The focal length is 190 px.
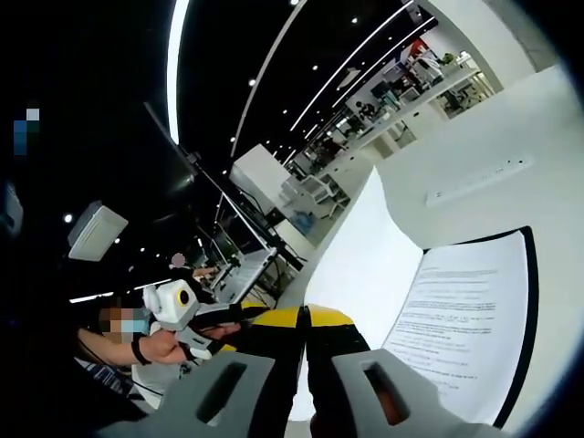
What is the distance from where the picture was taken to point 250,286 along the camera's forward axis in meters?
0.54

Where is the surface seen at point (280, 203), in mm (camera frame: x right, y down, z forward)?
(-452, -461, 4446)

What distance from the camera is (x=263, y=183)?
175.40 inches

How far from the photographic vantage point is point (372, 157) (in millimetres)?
2504

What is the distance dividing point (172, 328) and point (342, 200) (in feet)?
11.22

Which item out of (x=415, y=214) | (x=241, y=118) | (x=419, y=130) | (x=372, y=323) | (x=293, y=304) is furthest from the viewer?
(x=241, y=118)

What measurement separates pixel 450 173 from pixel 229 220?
721mm

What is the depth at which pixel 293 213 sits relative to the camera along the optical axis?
14.464ft

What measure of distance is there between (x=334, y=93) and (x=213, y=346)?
6.47m

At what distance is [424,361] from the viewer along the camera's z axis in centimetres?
13.4

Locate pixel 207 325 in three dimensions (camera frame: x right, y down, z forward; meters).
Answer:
(-0.157, 0.174, 0.266)

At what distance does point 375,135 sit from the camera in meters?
2.20

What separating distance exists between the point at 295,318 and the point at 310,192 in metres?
3.55

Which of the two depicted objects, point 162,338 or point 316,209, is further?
point 316,209

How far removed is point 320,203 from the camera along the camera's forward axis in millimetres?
3646

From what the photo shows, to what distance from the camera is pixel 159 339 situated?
20.9 centimetres

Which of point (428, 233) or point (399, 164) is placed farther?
point (399, 164)
